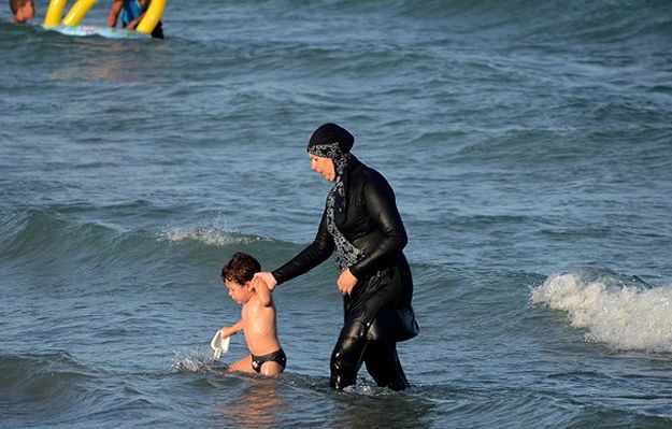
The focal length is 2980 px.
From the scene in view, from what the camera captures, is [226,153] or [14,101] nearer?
[226,153]

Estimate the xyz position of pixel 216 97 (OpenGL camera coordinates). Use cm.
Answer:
(-167, 164, -4159)

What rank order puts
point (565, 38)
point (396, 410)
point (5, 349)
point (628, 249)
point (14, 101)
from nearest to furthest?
point (396, 410) < point (5, 349) < point (628, 249) < point (14, 101) < point (565, 38)

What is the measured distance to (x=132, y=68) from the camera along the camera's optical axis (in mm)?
45437

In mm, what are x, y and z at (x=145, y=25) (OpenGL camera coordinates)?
(-3153, 3135, -49312)

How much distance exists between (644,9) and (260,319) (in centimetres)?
3510

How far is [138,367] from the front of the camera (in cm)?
1856

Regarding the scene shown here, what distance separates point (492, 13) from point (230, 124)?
16971 mm

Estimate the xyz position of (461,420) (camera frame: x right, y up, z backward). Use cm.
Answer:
(67, -109, -1577)

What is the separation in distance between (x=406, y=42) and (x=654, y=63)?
625 cm

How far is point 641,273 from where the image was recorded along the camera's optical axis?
2387 centimetres

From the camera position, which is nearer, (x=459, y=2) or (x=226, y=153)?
(x=226, y=153)

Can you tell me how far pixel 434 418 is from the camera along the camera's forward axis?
1583cm

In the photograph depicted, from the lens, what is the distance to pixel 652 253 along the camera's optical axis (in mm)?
25078

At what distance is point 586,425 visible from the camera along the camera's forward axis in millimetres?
15469

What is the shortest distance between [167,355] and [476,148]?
50.9 feet

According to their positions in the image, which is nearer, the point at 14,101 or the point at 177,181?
the point at 177,181

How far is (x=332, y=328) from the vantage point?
70.9ft

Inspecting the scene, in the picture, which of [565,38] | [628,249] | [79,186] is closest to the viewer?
[628,249]

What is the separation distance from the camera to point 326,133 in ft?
49.5

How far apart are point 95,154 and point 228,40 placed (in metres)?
16.8

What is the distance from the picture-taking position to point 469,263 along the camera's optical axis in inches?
979

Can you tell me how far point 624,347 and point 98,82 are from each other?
24483mm
